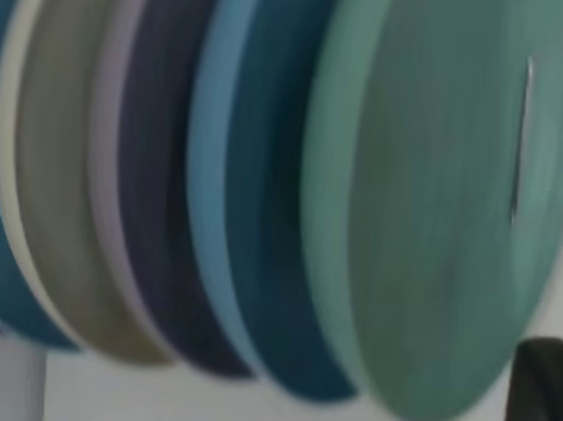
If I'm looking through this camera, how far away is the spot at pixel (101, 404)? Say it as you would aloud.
fifty-nine centimetres
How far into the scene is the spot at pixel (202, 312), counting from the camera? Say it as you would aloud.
thirty-four centimetres
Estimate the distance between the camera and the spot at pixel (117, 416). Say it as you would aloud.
fifty-nine centimetres
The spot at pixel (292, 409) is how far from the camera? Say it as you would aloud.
fifty-four centimetres
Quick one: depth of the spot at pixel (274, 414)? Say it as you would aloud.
fifty-four centimetres
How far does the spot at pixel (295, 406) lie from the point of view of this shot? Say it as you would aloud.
fifty-three centimetres
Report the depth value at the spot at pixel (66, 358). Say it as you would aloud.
sixty centimetres
